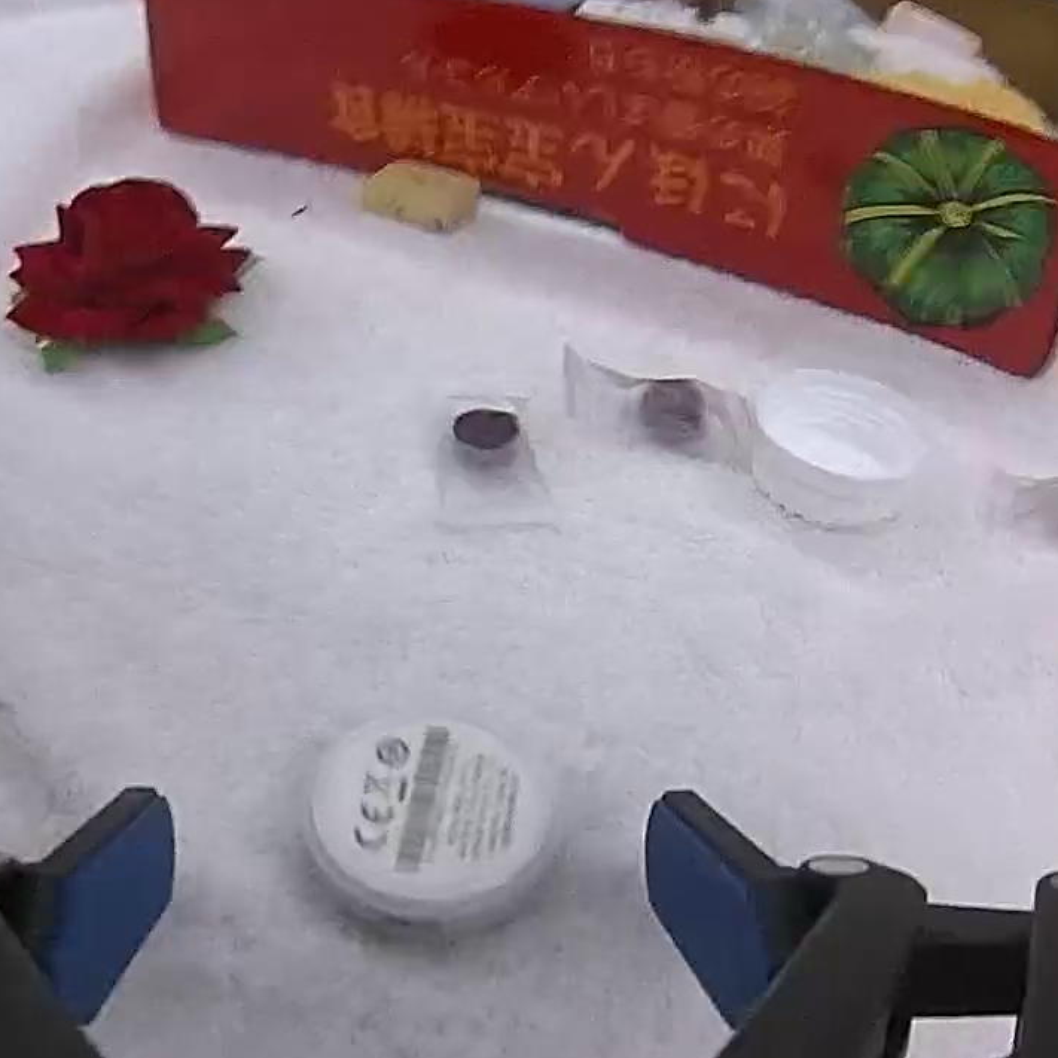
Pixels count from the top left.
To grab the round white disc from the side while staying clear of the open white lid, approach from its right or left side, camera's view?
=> Left.
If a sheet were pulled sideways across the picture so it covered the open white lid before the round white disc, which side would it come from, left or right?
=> Right.
